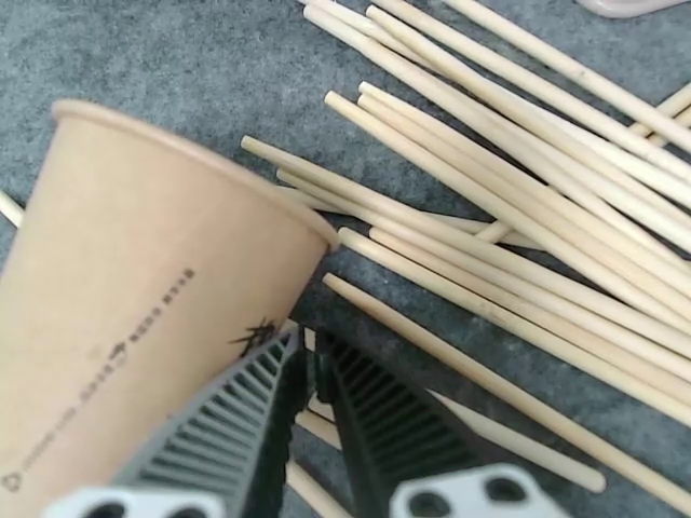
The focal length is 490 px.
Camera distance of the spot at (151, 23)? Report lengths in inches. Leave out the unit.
7.4
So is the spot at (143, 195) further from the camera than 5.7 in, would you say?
no
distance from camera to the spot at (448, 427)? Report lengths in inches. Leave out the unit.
3.5
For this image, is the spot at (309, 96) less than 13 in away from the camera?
yes
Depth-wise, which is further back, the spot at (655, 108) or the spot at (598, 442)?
spot at (655, 108)
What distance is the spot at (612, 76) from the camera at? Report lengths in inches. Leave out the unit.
6.6
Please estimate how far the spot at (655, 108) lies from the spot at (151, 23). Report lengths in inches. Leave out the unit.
7.2
